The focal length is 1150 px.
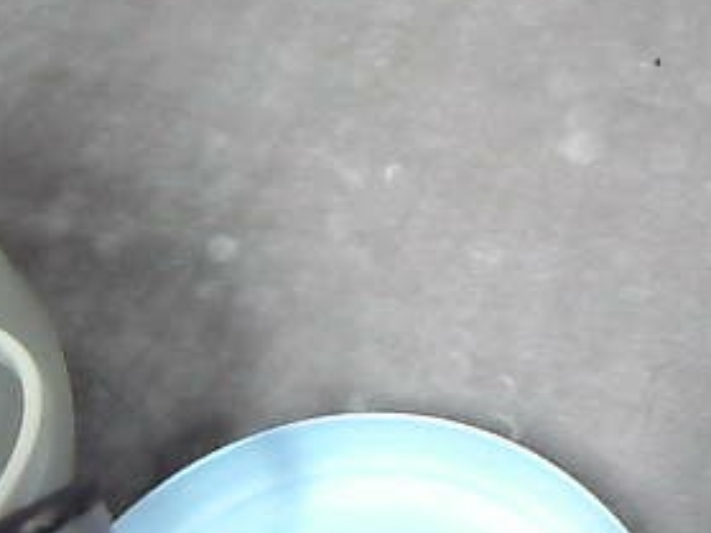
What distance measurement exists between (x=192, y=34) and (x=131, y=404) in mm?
177

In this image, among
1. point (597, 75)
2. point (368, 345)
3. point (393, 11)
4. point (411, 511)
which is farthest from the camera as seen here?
point (393, 11)

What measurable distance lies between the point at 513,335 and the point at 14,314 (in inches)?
6.61

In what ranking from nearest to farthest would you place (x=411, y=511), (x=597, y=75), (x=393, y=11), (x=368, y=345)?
(x=411, y=511)
(x=368, y=345)
(x=597, y=75)
(x=393, y=11)

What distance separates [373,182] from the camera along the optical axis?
45.1cm

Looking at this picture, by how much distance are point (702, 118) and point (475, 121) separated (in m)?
0.09

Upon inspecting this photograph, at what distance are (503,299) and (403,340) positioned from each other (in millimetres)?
39

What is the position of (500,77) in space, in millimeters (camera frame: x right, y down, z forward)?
(60, -78, 473)

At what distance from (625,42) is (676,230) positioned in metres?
0.10

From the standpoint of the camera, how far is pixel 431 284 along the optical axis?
42.2 centimetres

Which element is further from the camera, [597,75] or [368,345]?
[597,75]

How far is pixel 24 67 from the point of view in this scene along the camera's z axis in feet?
1.67

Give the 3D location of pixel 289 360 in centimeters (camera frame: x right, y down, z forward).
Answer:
(-2.3, 3.3, 41.2)

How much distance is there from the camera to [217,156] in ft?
1.54

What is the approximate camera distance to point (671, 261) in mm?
413

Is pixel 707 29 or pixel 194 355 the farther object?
pixel 707 29

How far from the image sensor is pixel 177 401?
0.41 metres

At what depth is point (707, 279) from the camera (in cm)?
40.6

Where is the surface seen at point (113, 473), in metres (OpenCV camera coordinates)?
(-0.080, 0.069, 0.396)

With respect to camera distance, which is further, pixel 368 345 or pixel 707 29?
pixel 707 29

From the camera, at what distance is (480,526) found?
0.36 m

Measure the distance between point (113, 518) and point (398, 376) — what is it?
10.4 centimetres

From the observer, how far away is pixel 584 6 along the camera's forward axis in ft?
1.60
